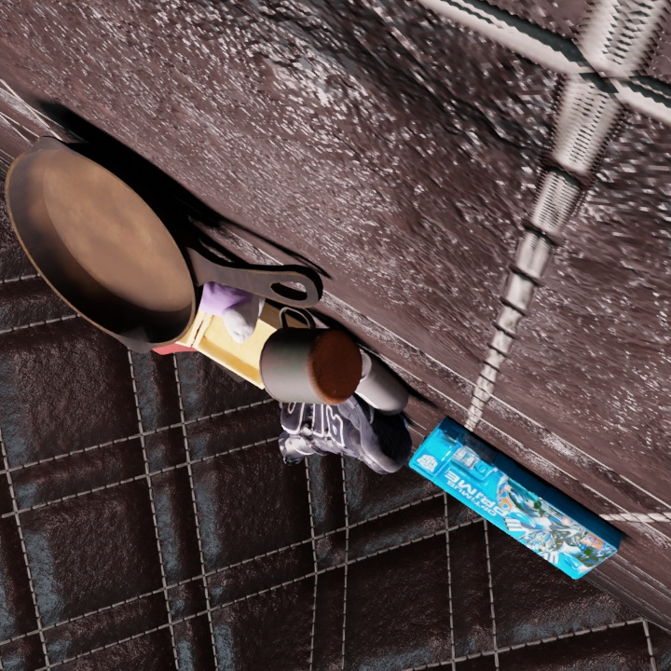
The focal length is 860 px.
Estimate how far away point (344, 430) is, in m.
1.054
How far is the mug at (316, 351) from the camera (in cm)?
92.4
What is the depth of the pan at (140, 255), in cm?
78.6
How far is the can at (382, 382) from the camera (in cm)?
98.6
